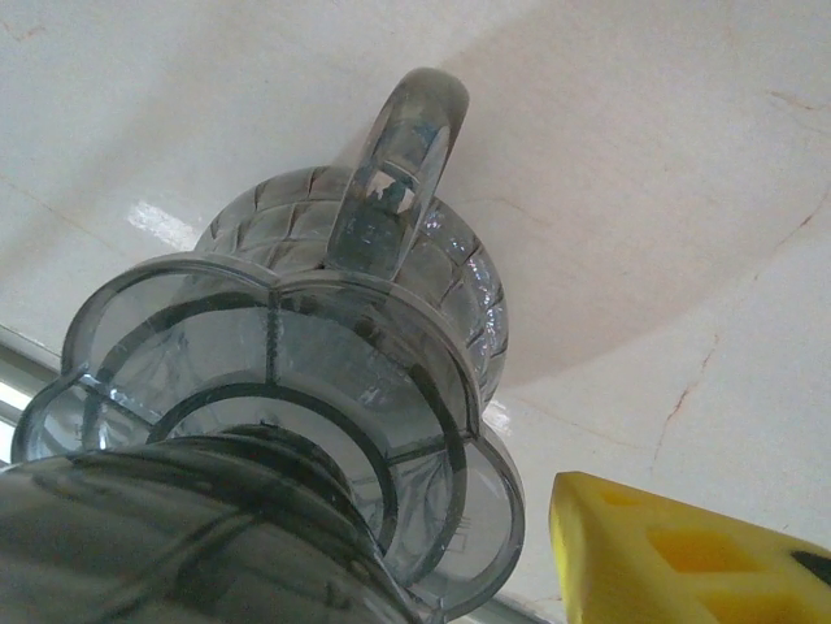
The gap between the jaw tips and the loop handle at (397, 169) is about 6 centimetres.
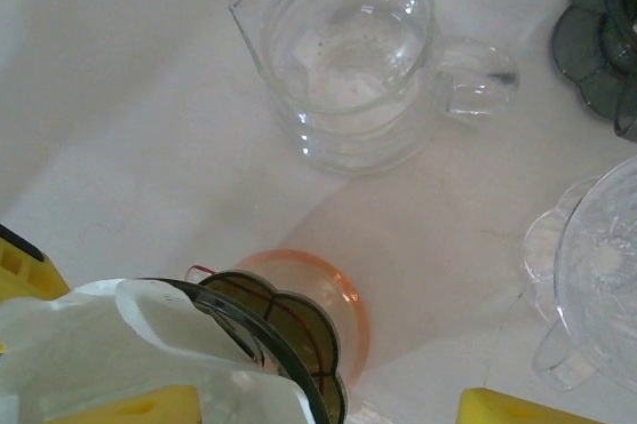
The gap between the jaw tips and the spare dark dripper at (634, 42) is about 19 centimetres.
